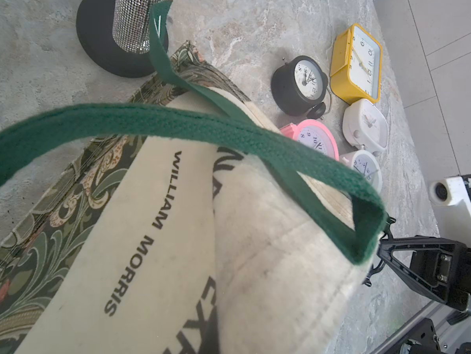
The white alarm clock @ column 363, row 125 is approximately 4.3 inches in width.
